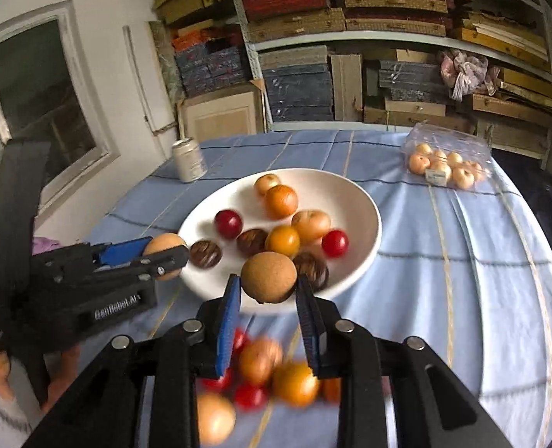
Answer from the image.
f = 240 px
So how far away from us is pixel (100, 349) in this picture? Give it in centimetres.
21.0 centimetres
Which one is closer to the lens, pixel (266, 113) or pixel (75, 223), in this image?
pixel (75, 223)
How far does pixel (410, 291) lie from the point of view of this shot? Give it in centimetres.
21.5 centimetres
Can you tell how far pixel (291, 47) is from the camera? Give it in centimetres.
104.3 centimetres
